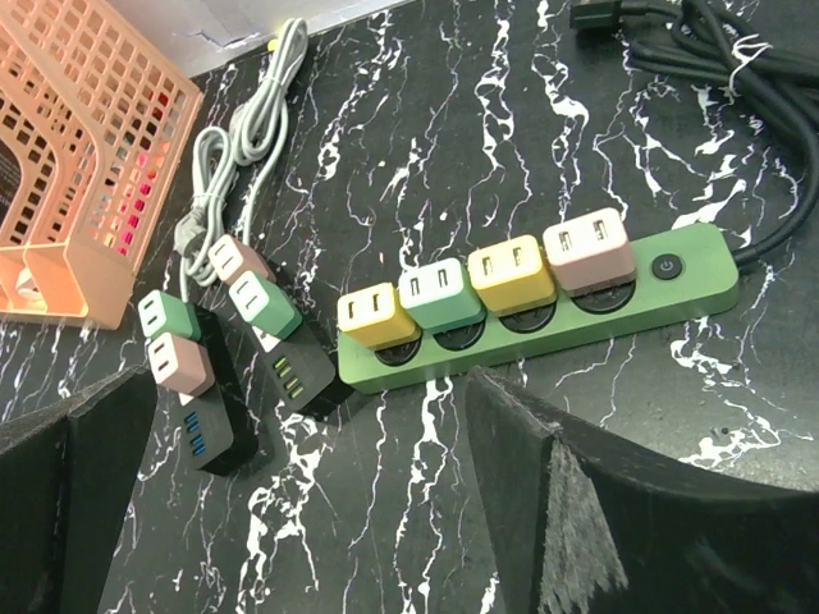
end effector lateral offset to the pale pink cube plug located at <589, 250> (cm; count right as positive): +14.2
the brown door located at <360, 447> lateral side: brown door not found
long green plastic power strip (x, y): <707, 287>
